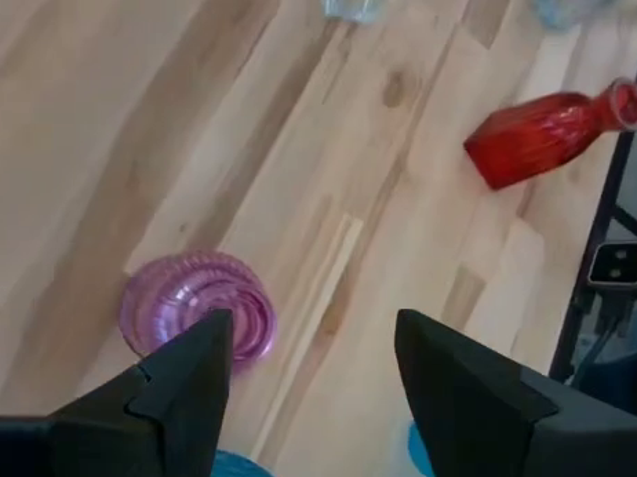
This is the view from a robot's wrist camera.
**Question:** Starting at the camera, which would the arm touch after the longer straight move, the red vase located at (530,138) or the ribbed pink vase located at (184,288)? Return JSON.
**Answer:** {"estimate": "the red vase"}

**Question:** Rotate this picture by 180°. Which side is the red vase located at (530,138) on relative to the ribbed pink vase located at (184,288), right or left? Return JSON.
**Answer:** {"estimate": "left"}

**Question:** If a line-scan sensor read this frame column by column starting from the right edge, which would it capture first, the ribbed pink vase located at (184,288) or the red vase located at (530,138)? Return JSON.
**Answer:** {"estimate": "the red vase"}

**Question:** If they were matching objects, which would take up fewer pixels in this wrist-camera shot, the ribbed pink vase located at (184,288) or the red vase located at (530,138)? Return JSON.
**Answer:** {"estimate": "the red vase"}

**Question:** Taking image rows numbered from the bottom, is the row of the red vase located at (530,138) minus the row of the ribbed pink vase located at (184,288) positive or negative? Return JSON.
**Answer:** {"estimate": "positive"}

